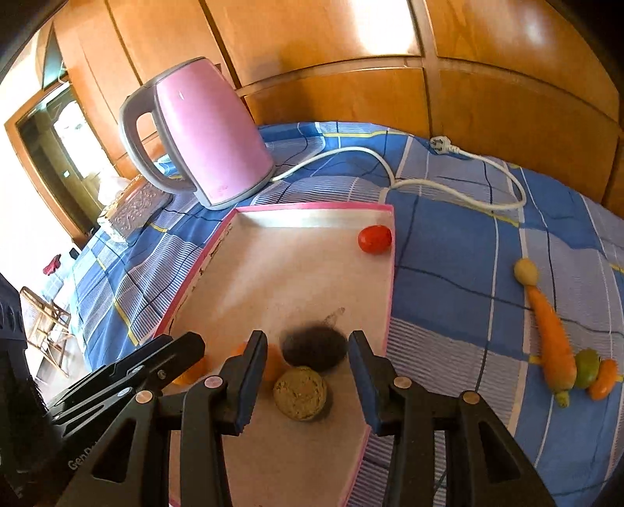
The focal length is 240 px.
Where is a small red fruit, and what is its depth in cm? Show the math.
Position in the image: (375, 238)
Edge pixels: (374, 225), (374, 254)
Size in the image = 254 - 225 = 29 px
Real size ~ 2.5 cm
Distance from the camera = focal length * real size / size in the image = 240 * 2.5 / 29 = 20.7 cm
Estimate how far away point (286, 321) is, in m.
0.194
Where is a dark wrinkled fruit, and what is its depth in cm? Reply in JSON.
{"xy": [317, 347], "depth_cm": 17.2}
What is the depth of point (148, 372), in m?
0.090
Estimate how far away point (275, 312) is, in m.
0.202
